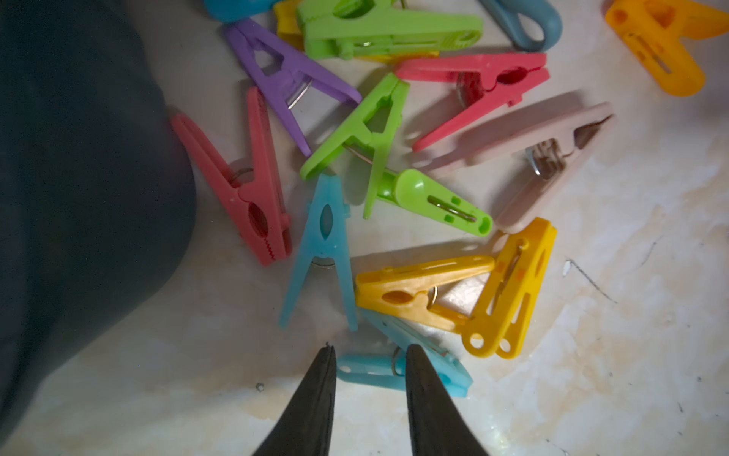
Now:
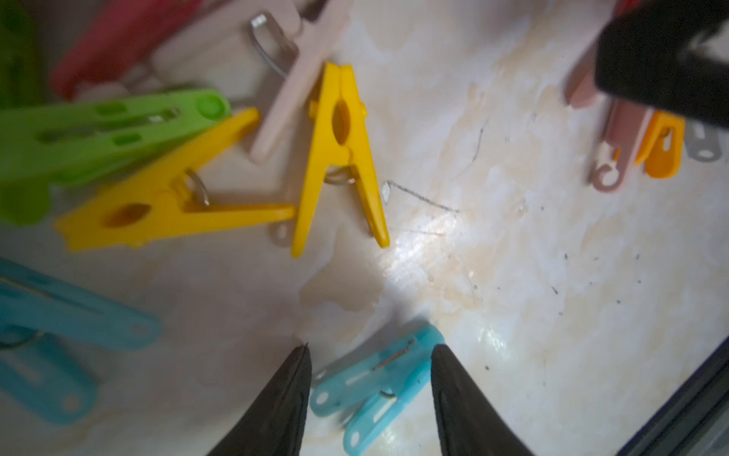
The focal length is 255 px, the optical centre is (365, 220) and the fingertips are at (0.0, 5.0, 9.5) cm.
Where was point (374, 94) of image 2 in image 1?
[583, 192]
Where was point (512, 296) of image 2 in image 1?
[640, 397]
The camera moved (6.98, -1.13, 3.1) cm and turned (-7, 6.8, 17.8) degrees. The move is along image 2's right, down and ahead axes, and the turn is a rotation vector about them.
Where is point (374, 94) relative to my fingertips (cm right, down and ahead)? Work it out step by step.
Match in image 1: (583, 192)
Lens distortion: small
With the camera's turn undone = (583, 192) rotated by (7, -6.8, -17.8) degrees = (520, 106)
Parallax in x = 520 - 374 = 146 px
Pixels from centre = 520 - 365 = 155 px
Depth = (focal length * move right - pixels from centre * move ahead) / parallax = (255 * 6.98 - 155 * 3.1) / 146 = (1779.9 - 480.5) / 146 = 1299.4 / 146 = 8.9 cm
Right of the camera ≈ 0.3 cm
Down from the camera ≈ -4.1 cm
From the fingertips = (right, down, depth) - fingertips = (0.3, -4.1, 8.9) - (0.0, 5.0, 9.5) = (0.3, -9.1, -0.6) cm
Between the fingers? no
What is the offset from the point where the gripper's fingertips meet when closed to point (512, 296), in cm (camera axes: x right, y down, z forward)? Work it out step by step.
Match in image 1: (640, 397)
Lens distortion: small
With the camera's turn undone = (640, 397) rotated by (7, -6.8, -17.8) degrees = (599, 267)
Parallax in x = 599 - 512 = 87 px
Pixels from centre = 599 - 365 = 234 px
Depth = (focal length * move right - pixels from centre * move ahead) / parallax = (255 * 6.98 - 234 * 3.1) / 87 = (1779.9 - 725.4) / 87 = 1054.5 / 87 = 12.1 cm
Right of the camera ≈ 6.9 cm
Down from the camera ≈ 3.4 cm
From the fingertips = (right, down, depth) - fingertips = (6.9, 3.4, 12.1) - (0.0, 5.0, 9.5) = (6.9, -1.6, 2.6) cm
Between the fingers? no
